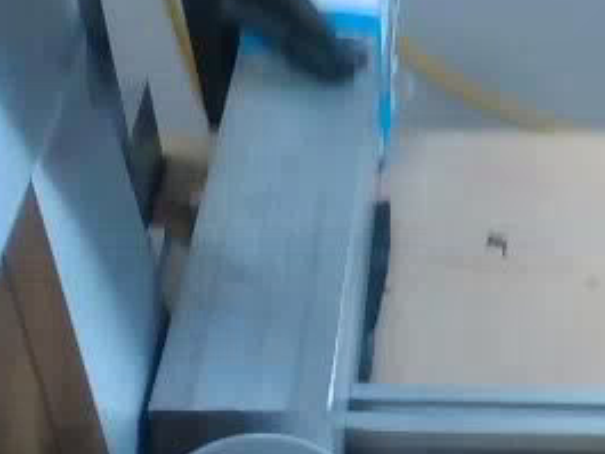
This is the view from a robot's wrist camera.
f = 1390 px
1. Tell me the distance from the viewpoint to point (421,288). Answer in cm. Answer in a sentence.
In camera coordinates, point (421,288) has a depth of 74.2 centimetres.
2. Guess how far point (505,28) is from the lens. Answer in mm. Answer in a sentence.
The camera sees point (505,28) at a depth of 1316 millimetres.
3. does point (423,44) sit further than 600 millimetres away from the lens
yes
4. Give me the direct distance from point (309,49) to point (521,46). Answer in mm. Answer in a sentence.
Going straight from point (309,49) to point (521,46) covers 593 millimetres.
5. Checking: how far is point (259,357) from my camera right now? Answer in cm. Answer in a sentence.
Point (259,357) appears at a camera distance of 60.4 centimetres.
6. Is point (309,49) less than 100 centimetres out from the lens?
yes
